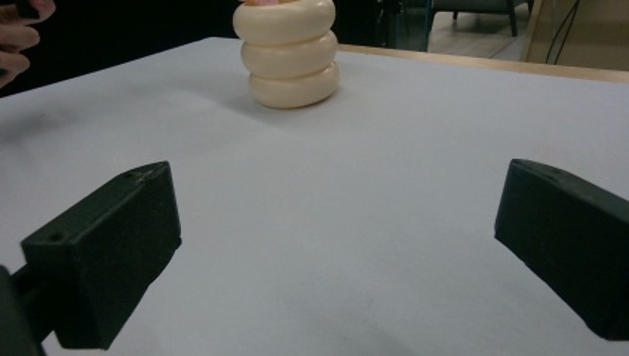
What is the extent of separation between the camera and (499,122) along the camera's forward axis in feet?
0.89

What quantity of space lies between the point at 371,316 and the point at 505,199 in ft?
0.28

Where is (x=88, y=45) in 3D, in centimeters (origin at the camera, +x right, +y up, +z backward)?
(-48.7, 28.6, -69.1)

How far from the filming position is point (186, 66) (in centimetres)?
53.6

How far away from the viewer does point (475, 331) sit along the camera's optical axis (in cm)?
13.4

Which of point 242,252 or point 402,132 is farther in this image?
point 402,132

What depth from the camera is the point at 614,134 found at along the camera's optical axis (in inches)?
9.29

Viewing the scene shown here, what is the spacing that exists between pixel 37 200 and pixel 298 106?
23.9 centimetres

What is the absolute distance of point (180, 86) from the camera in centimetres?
44.6

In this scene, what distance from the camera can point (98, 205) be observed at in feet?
0.21

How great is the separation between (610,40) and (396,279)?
1.49 meters

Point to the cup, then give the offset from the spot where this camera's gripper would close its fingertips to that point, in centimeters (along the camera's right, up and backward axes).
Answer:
(287, 52), offset (-3.4, 12.6, -19.5)

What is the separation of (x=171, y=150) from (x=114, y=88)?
0.862 feet

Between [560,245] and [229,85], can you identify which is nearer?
[560,245]

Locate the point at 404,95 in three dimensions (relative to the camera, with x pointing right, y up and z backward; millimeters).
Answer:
(95, 86, -339)

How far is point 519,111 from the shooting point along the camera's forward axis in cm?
28.2

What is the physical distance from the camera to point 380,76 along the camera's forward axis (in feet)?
1.29

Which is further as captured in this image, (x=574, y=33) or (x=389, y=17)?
(x=389, y=17)
